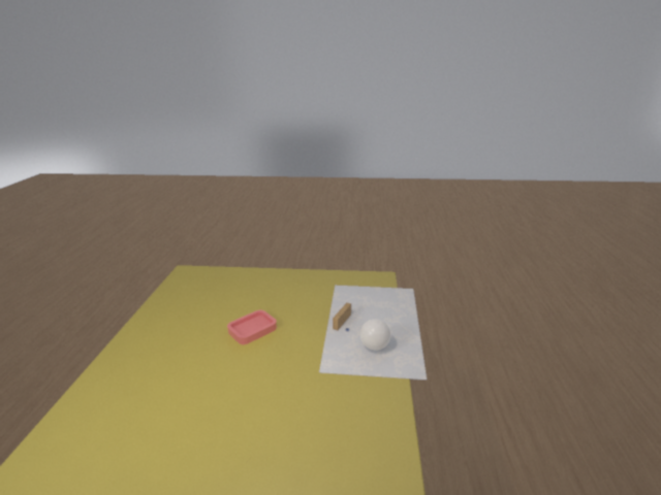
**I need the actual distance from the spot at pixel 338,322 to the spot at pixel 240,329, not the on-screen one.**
~249 millimetres

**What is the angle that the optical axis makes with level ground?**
~25°

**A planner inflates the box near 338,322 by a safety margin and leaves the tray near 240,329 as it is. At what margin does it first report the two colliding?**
~145 millimetres

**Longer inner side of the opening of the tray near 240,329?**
~93 millimetres

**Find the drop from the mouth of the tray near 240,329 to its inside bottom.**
~12 millimetres

